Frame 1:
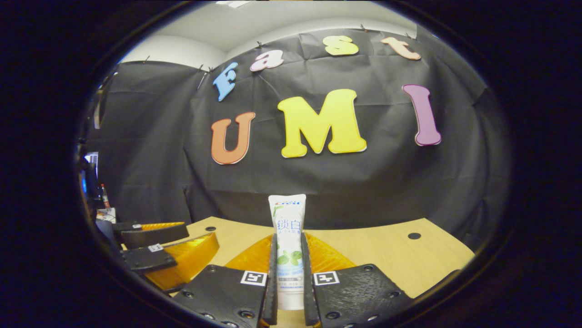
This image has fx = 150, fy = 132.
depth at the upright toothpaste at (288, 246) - 11.0 cm
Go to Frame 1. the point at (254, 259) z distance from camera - 8.6 cm
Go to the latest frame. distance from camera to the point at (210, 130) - 85.3 cm
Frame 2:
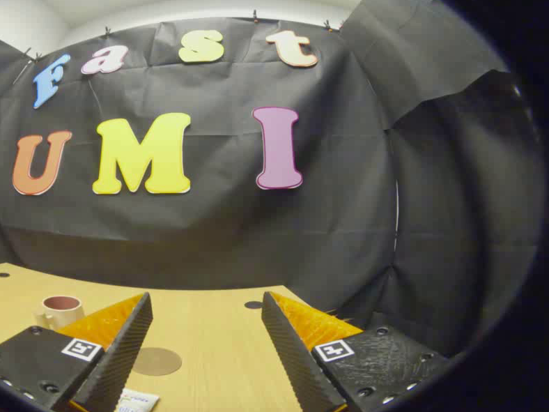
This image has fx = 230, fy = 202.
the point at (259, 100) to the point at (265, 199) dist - 41.8 cm
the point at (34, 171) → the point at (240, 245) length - 91.7 cm
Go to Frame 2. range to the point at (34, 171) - 49.8 cm
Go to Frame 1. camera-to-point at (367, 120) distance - 51.5 cm
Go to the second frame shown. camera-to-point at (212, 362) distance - 29.8 cm
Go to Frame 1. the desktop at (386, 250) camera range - 32.1 cm
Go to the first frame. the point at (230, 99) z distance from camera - 81.9 cm
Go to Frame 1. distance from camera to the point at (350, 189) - 54.0 cm
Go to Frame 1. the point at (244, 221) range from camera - 68.9 cm
